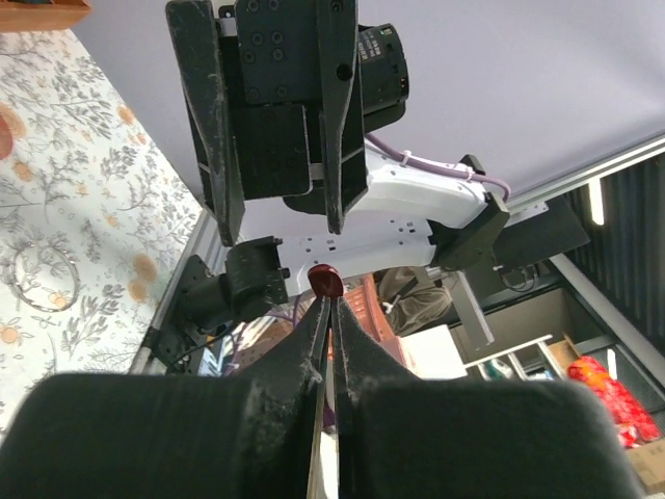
<question>The small red bead at (326, 283): how wide in inches?</question>
<answer>0.4</answer>
<question>Estimate how far from the lens the small red bead at (326, 283) is. Use inches.</question>
<answer>5.6</answer>
